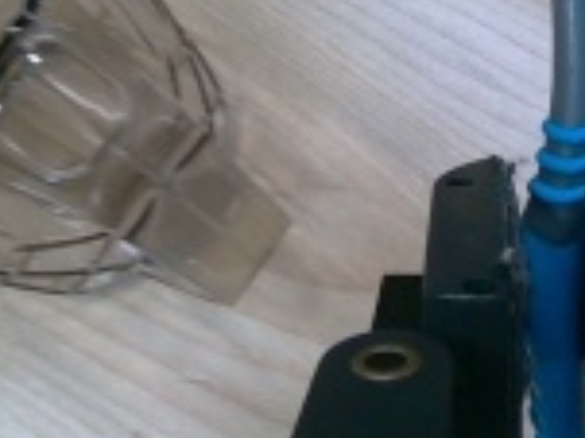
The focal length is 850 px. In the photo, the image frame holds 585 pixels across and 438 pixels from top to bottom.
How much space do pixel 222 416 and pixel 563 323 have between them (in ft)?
0.369

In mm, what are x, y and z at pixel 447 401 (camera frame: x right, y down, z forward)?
(13, 15, 68)

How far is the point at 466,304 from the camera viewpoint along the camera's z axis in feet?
0.254

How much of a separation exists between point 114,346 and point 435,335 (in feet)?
0.457

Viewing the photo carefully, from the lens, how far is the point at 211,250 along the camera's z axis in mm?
172

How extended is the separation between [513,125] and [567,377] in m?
0.106

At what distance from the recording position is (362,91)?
0.684 ft

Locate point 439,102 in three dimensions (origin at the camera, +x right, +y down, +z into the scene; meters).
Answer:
(0.036, -0.028, 0.202)

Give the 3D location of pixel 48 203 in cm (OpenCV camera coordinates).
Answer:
(-4.0, -0.3, 15.6)

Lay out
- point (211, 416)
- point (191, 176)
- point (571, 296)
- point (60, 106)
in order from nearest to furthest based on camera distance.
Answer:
point (571, 296)
point (60, 106)
point (191, 176)
point (211, 416)

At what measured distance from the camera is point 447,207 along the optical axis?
9.5cm

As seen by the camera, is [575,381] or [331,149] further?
[331,149]

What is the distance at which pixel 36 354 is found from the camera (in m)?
0.211

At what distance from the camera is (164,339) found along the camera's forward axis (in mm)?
203

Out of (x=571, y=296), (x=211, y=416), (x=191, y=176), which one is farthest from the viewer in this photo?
(x=211, y=416)

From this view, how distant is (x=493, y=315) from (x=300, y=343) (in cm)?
11.9

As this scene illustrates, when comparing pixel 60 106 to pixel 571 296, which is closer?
pixel 571 296

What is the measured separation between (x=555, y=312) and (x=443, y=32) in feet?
0.414

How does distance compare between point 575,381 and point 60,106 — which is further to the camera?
point 60,106

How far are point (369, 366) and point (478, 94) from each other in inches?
5.40

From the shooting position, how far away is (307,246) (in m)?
0.200

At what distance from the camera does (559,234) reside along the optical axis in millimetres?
92

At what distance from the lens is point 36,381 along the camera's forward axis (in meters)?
0.209
